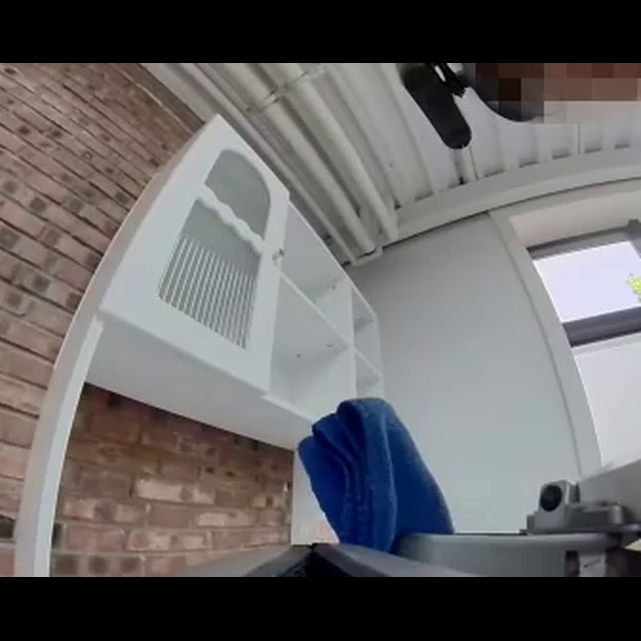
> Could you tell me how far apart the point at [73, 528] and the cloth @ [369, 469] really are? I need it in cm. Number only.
61.4
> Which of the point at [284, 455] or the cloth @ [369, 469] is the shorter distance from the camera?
cloth @ [369, 469]
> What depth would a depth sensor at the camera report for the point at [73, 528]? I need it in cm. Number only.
33.1
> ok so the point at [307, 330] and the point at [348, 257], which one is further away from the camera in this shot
point at [348, 257]
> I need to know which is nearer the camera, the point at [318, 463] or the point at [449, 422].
point at [318, 463]
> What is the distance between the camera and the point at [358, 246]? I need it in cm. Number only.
178.9
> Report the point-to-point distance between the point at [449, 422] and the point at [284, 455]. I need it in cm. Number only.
77.5
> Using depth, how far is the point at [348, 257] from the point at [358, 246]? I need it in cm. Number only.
10.5
